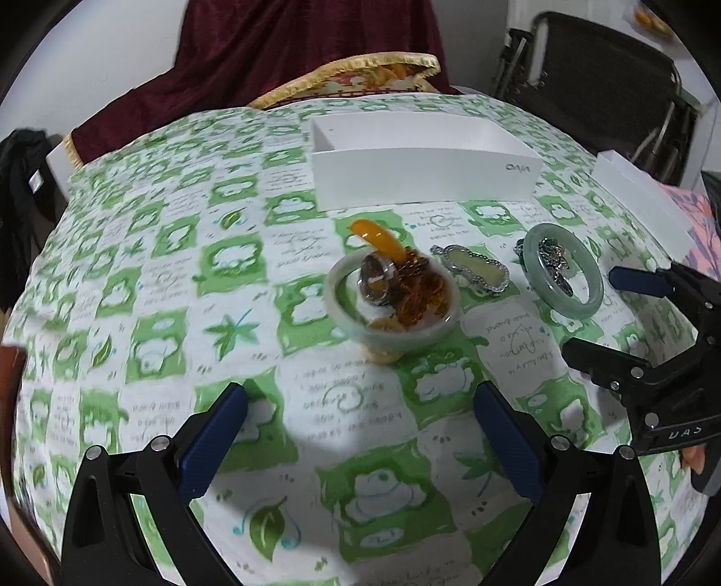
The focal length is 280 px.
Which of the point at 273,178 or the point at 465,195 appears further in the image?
the point at 273,178

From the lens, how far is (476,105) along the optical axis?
392 millimetres

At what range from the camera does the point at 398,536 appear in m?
0.08

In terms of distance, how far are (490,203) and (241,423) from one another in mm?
226

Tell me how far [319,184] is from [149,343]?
0.14 meters

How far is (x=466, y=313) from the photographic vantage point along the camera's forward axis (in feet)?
0.45

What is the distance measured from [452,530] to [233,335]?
133 millimetres

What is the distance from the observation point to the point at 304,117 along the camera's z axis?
32.1cm

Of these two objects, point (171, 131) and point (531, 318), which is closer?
point (531, 318)

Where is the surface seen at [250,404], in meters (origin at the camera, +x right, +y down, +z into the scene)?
(-0.048, 0.043, 0.109)

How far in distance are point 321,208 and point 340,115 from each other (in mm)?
105

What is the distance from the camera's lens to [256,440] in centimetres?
9.9

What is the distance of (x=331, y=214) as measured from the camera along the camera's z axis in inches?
7.21

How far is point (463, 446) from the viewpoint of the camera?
98 mm

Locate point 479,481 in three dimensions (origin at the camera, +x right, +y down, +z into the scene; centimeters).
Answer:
(4.7, 7.0, 8.7)

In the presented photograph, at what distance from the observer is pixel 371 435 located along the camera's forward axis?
103 millimetres

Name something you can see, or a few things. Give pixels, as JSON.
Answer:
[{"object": "pale jade bangle", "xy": [342, 310]}]

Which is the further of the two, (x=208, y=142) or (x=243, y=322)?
(x=208, y=142)
